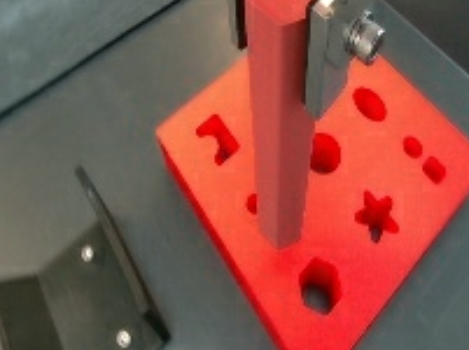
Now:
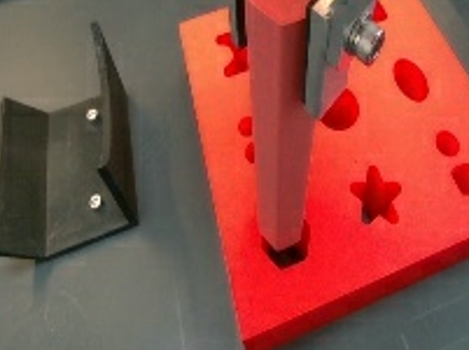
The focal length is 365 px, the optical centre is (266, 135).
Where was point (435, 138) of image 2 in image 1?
[403, 146]
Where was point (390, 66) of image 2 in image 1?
[351, 98]
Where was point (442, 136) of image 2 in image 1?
[407, 142]
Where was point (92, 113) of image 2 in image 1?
[88, 252]
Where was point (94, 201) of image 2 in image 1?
[122, 338]
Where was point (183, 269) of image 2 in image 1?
out of view
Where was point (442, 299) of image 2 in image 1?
[436, 269]
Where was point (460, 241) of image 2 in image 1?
[445, 222]
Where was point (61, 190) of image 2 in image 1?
[81, 345]
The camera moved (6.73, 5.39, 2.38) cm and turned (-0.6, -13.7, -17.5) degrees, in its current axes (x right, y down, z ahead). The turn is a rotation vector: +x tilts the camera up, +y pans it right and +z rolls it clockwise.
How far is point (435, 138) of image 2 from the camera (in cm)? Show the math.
In image 1: (403, 146)
Lens distortion: small
Corrected for the turn = (403, 146) rotated by (0.6, 13.7, 17.5) degrees = (502, 204)
Parallax in x = 502 - 435 = 67 px
Pixels from centre = 502 - 266 = 236 px
Depth = (focal length * move right - pixels from centre * move ahead) / parallax = (365 * 6.73 - 236 * 2.38) / 67 = (2456.45 - 561.68) / 67 = 1894.77 / 67 = 28.3 cm
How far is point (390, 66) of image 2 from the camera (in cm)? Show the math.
In image 1: (351, 98)
Lens distortion: small, but non-square pixels can throw off triangulation
Estimated depth: about 31.7 cm
